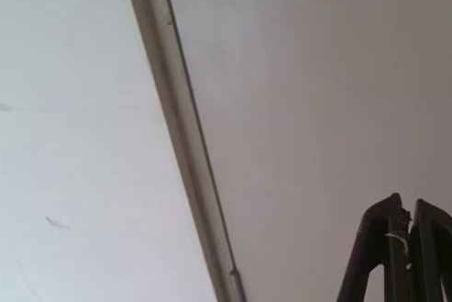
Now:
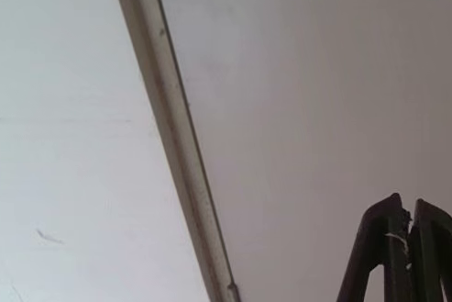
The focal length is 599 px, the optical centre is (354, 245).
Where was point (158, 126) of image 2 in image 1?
[164, 114]
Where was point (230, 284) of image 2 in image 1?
[232, 269]
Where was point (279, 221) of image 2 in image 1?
[280, 208]
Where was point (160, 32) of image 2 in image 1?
[167, 23]
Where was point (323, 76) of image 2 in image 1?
[322, 66]
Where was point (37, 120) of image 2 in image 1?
[48, 108]
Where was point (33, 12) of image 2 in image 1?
[46, 3]
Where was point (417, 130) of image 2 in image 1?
[413, 118]
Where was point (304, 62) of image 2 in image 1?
[305, 52]
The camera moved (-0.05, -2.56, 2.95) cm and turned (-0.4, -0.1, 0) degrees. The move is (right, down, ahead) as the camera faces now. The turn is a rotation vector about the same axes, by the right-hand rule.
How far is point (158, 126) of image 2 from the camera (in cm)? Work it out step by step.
Match in image 1: (164, 114)
Lens distortion: small
Corrected for the turn = (164, 114) rotated by (0.4, 0.1, 0) degrees = (165, 110)
Shift in y = 110 - 126 = -16 px
Pixels from centre = 110 - 245 = -135 px
Depth = (focal length * move down - pixels from centre * move ahead) / shift = (599 * (-2.56) - (-135) * 2.95) / (-16) = (-1533.44 - (-398.25)) / (-16) = -1135.19 / (-16) = 70.9 cm
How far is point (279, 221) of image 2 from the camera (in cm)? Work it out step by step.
Match in image 1: (280, 208)
Lens distortion: small
Corrected for the turn = (280, 208) rotated by (0.4, 0.1, 0) degrees = (281, 204)
Shift in y = 204 - 221 = -17 px
Pixels from centre = 204 - 245 = -41 px
Depth = (focal length * move down - pixels from centre * move ahead) / shift = (599 * (-2.56) - (-41) * 2.95) / (-17) = (-1533.44 - (-120.95)) / (-17) = -1412.49 / (-17) = 83.1 cm
